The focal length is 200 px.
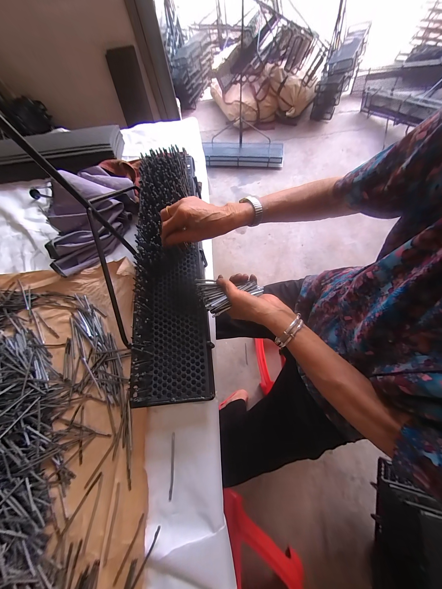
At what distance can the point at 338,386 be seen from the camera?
27.9cm

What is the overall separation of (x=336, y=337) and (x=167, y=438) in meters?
0.382

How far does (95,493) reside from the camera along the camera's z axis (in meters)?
0.366

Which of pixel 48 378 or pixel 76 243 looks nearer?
pixel 48 378

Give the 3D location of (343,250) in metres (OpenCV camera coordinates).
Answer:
(0.732, -0.263, 1.166)

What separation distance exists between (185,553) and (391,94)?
8.785ft

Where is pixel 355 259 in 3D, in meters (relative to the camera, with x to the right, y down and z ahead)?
(0.815, -0.209, 1.184)

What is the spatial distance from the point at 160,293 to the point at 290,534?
102.8 centimetres

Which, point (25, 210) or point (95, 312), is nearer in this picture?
point (95, 312)

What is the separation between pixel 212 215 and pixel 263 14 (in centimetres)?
208.5

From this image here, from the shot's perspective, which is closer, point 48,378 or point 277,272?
point 48,378

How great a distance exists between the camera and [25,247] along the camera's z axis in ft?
1.922

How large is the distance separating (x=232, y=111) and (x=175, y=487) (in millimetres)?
2043

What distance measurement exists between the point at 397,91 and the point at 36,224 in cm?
250.7

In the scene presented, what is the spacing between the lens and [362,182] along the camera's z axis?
290mm

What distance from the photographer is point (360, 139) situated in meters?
1.447

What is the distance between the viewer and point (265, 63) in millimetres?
1406

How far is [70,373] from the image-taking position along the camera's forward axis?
44.9 centimetres

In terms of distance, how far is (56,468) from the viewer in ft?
1.253

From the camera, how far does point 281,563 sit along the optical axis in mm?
659

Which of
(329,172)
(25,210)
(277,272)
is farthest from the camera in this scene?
(329,172)

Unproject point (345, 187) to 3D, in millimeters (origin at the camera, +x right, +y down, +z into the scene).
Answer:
(205, -176, 323)

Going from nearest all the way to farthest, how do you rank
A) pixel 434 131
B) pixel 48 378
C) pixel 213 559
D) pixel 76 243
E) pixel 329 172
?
pixel 434 131 → pixel 213 559 → pixel 48 378 → pixel 76 243 → pixel 329 172
